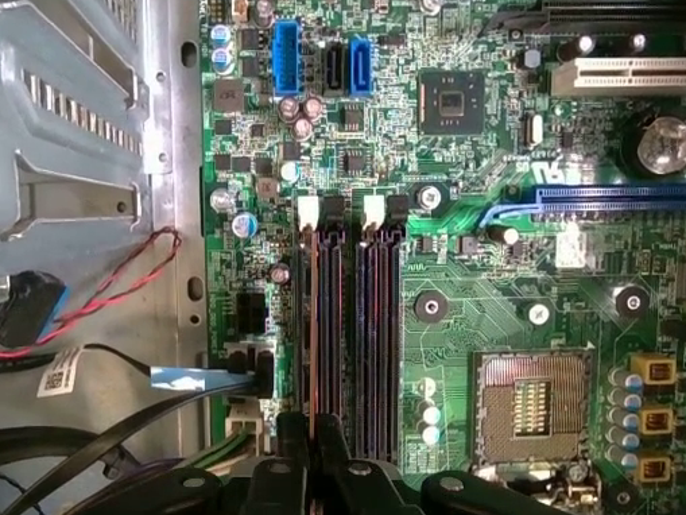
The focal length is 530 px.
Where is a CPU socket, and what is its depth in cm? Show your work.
Pixel: (534, 407)
Edges: (476, 408), (588, 408)
Size in pixels = 588 − 476 = 112 px
Actual size ≈ 4.2 cm
Depth = focal length × actual size ÷ size in pixels = 530 × 4.2 ÷ 112 = 19.9 cm
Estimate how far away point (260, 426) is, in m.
0.175
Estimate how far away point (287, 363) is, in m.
0.189
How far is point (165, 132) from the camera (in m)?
0.193
